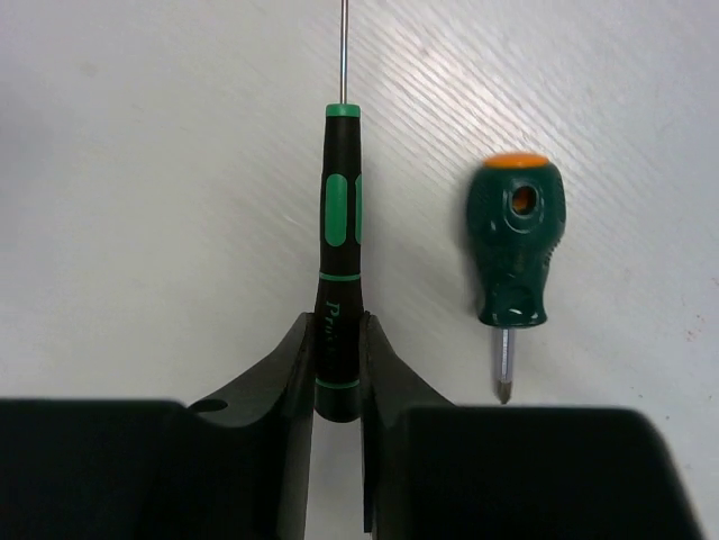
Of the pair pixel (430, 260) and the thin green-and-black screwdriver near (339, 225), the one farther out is pixel (430, 260).
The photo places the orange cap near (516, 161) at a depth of 140 mm.
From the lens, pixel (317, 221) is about 182 mm away.
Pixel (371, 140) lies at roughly 172 mm from the camera.
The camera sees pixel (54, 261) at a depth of 202 mm.
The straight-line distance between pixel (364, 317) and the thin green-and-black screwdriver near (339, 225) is 30 mm.
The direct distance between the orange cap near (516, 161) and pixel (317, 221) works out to 80 mm.
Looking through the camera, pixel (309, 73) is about 171 mm away.
